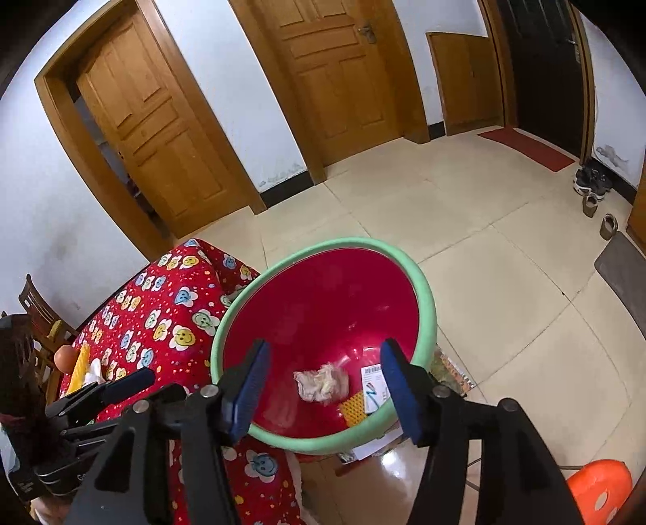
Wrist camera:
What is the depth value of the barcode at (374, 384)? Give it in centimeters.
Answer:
Approximately 37.4 centimeters
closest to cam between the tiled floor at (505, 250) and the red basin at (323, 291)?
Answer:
The red basin
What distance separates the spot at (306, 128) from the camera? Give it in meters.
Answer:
Approximately 1.339 meters
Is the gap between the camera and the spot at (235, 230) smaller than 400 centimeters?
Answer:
Yes
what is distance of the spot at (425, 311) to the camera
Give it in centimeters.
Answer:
Approximately 19.1 centimeters
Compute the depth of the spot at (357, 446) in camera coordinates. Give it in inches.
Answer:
Approximately 6.7 inches
